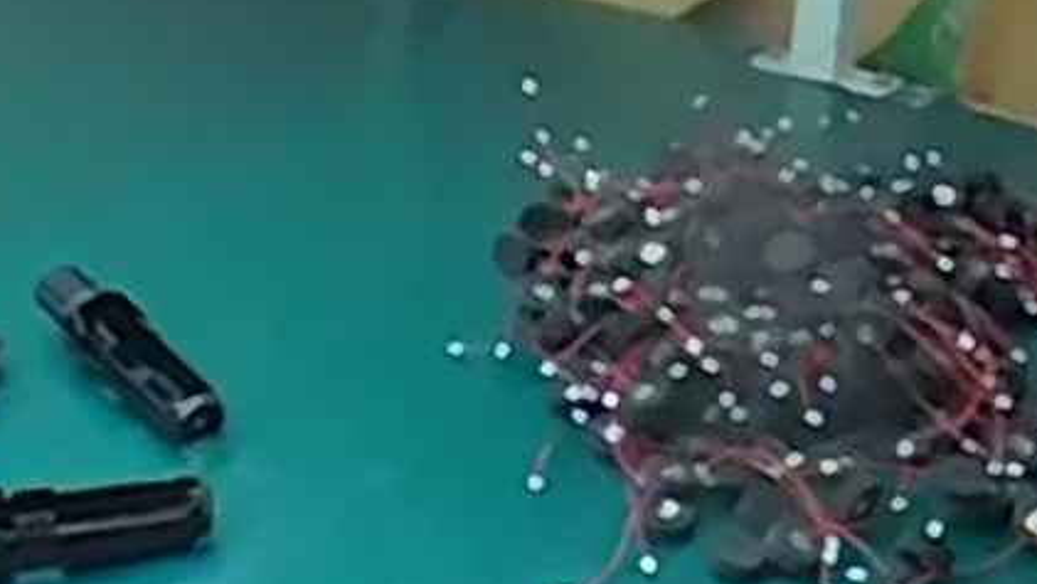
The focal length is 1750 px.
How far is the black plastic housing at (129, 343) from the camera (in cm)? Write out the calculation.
Opposite edges: (50, 269), (206, 438)
Physical size ≈ 9.6 cm
Size in pixels = √((206 − 50)² + (438 − 269)²) = 230 px
Distance = focal length × physical size ÷ size in pixels = 1750 × 9.6 ÷ 230 = 73.0 cm
